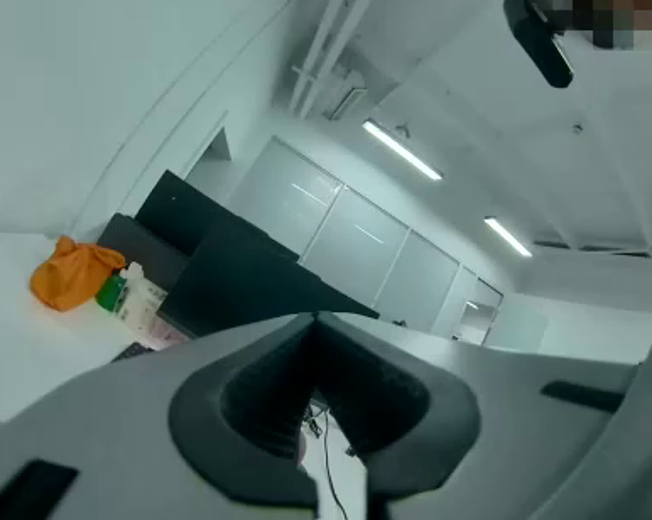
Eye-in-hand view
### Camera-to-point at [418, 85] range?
about 2.32 m

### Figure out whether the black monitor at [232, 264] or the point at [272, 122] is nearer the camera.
the black monitor at [232, 264]

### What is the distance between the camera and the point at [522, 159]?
about 2.80 m

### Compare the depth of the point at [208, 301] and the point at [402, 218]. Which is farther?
the point at [402, 218]

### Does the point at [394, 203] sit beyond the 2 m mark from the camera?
yes

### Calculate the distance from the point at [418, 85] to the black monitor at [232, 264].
about 2.83 m

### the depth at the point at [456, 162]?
about 3.58 m

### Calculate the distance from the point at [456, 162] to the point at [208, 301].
about 4.08 m

